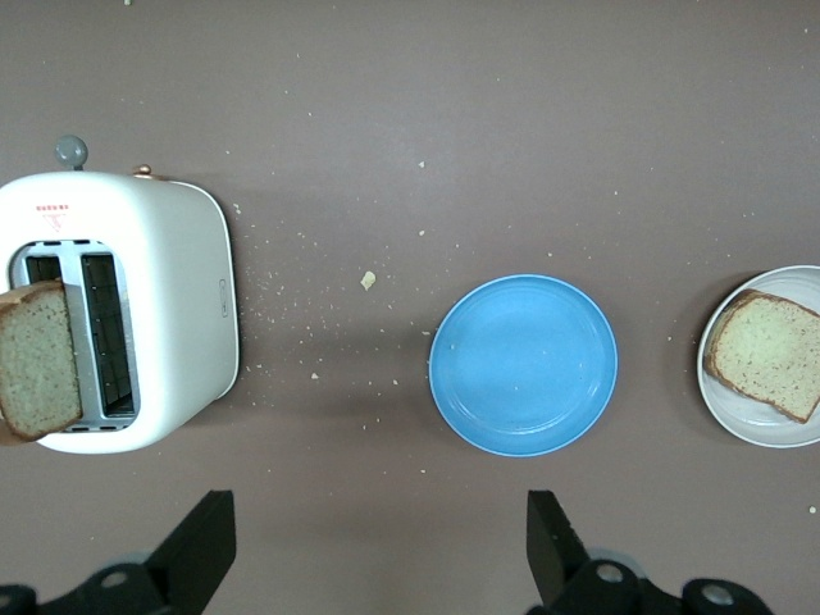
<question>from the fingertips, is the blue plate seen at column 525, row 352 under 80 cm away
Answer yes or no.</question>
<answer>Yes.</answer>
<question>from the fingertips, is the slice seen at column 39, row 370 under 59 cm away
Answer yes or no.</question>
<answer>Yes.</answer>
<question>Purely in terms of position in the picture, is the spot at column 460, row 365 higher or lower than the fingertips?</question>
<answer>Higher.</answer>
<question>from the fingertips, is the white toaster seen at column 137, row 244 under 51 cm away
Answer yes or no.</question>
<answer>Yes.</answer>
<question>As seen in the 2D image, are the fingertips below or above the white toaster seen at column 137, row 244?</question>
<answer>Below.</answer>
